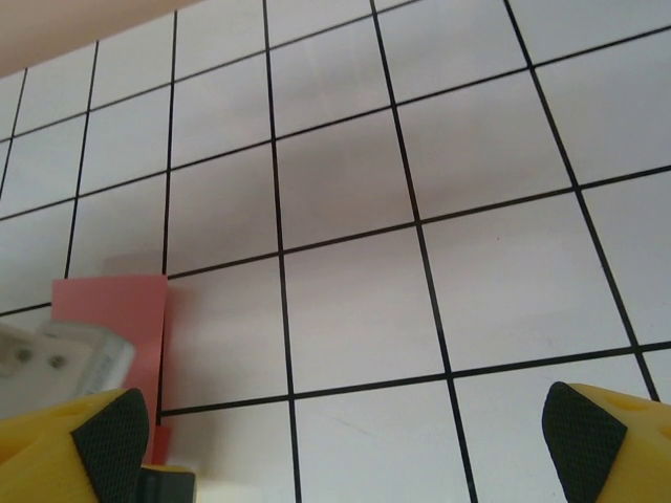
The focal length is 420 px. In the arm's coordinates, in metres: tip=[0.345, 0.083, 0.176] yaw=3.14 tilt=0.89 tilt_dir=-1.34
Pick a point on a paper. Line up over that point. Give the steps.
Paper: at (116, 304)
Where the gripper would land: (423, 419)
Offset right in the picture ≈ -0.219 m
Offset up in the picture ≈ 0.085 m
Picture right, in the arm's axes = (cos(yaw), sin(yaw)) = (cos(3.14), sin(3.14)) = (-1.000, 0.002)
Picture up, in the arm's axes = (-sin(yaw), cos(yaw)) = (-0.002, -1.000)
Move = offset right · picture right + offset up · picture up = -0.219 · (-1.000, 0.002) + 0.085 · (-0.002, -1.000) = (0.219, -0.085) m
Target = tip + move = (0.345, 0.083) + (0.219, -0.085) = (0.564, -0.002) m
Distance to move = √(0.219² + (-0.085)²) = 0.235 m
Already lined up (within 0.02 m)? 0.235 ≥ 0.02, so no
